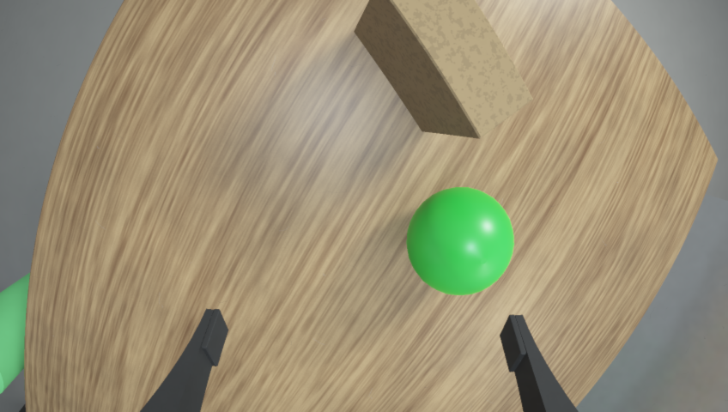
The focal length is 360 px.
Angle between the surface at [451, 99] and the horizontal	89 degrees
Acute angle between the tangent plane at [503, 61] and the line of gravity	90 degrees
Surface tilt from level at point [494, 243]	21 degrees
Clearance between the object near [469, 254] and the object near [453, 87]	34 mm
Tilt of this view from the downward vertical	16 degrees
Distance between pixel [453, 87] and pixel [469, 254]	88 mm
